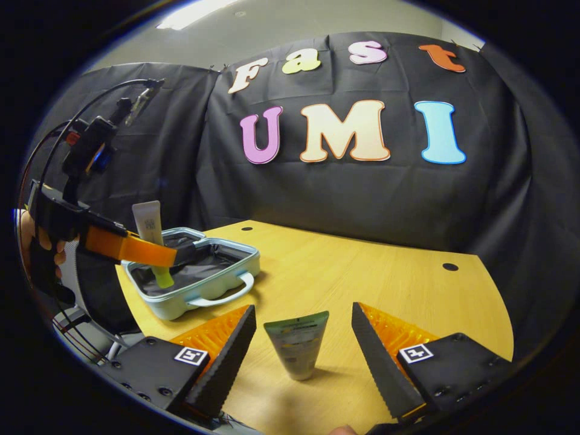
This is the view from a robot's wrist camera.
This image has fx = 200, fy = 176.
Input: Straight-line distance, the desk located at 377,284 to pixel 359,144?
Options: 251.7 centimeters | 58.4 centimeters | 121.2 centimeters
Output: 58.4 centimeters
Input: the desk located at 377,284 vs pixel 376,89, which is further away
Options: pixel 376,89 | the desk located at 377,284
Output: pixel 376,89
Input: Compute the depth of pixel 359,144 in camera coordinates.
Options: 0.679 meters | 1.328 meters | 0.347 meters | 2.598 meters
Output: 0.679 meters
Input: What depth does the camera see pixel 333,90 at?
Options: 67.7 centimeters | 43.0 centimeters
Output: 67.7 centimeters
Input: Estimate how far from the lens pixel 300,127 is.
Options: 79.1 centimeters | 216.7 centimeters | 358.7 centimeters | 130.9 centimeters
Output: 79.1 centimeters
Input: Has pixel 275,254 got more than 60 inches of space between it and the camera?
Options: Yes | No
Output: No
